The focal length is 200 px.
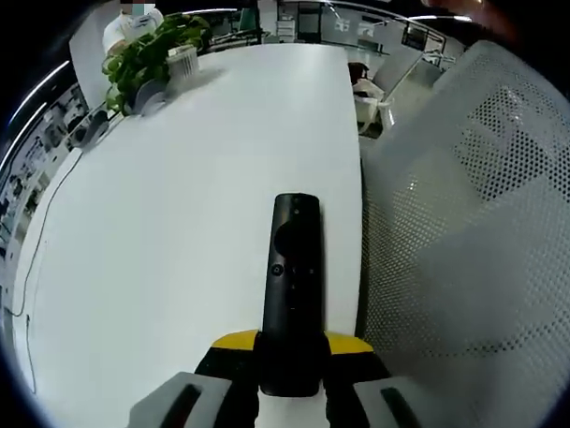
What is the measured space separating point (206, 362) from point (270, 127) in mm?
254

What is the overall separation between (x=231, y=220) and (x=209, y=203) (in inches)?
1.28

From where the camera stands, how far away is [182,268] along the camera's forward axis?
142 mm

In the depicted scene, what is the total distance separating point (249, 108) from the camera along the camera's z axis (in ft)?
0.938

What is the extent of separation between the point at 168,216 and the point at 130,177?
0.431 feet

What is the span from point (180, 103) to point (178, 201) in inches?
12.73

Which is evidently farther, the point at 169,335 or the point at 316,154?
the point at 316,154

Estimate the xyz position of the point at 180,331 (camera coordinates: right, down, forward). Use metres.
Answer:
(-0.080, 0.084, 0.113)

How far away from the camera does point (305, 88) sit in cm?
33.2

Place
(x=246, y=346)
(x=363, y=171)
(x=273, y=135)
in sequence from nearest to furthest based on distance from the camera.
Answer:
(x=246, y=346) → (x=363, y=171) → (x=273, y=135)

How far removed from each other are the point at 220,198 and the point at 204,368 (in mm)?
147

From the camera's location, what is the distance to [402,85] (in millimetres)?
584

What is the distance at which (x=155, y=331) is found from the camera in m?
0.111

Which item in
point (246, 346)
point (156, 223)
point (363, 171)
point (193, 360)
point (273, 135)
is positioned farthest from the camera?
point (273, 135)

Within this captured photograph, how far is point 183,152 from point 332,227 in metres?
0.211

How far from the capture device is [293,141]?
0.222 metres

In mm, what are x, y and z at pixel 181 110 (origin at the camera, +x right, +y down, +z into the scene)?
(-211, -214, 322)

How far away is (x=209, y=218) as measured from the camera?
0.167 m

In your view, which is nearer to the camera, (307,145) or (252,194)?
(252,194)

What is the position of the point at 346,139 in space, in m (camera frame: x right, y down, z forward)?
(0.075, -0.094, 0.225)

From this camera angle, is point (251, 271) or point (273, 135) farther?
point (273, 135)

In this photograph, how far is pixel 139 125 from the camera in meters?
0.328

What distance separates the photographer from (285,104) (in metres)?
0.287
